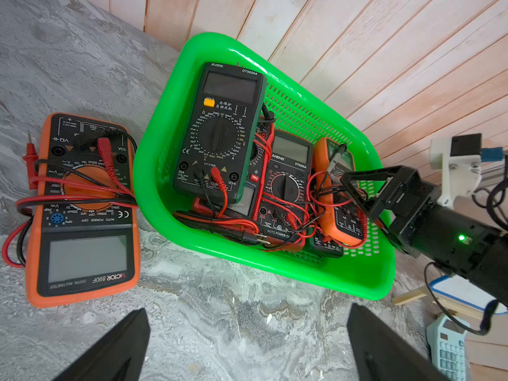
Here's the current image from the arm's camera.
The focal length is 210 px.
Is the dark multimeter located at (218, 138)'s width under 0.09 m?
A. Yes
B. No
=> A
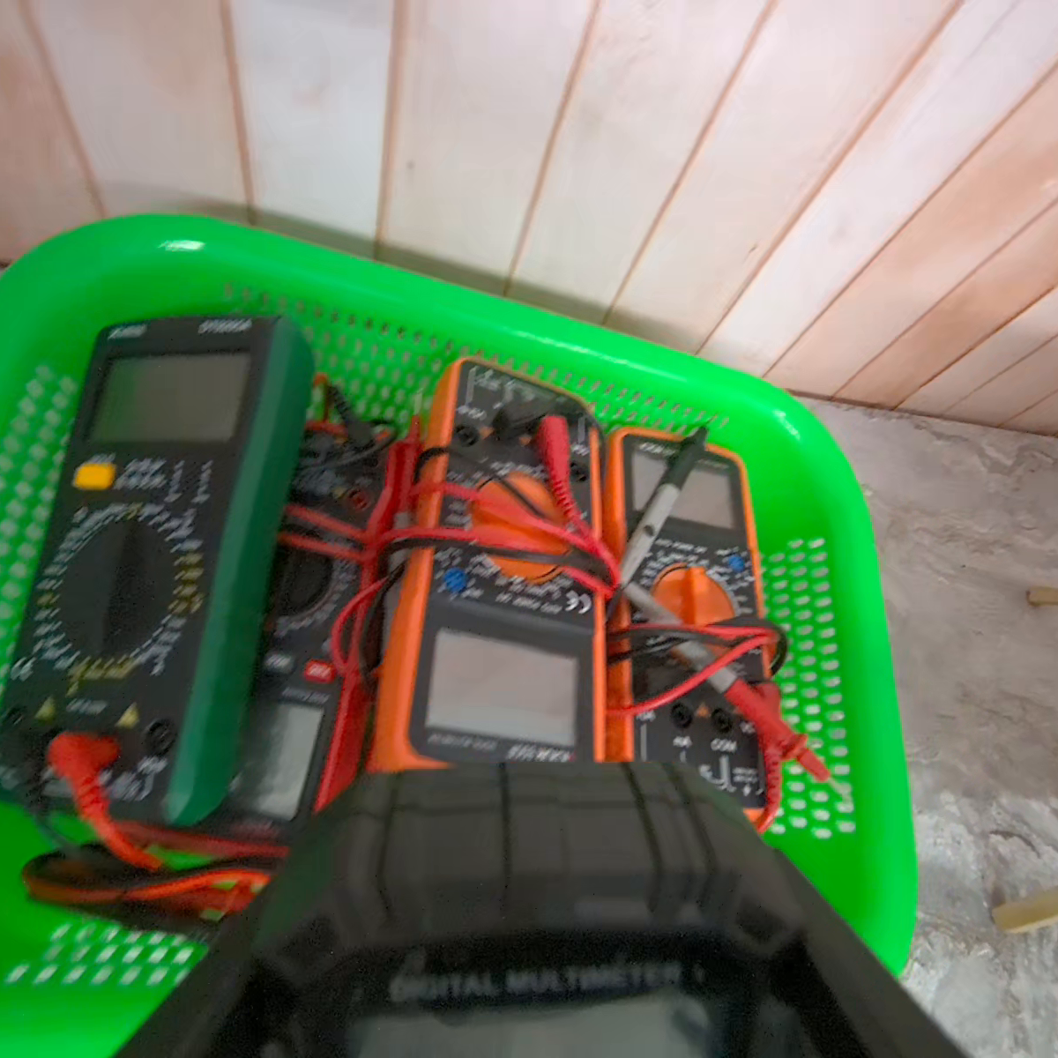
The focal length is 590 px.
Is the dark green multimeter located at (143, 619)'s width under 0.041 m?
A. Yes
B. No
=> B
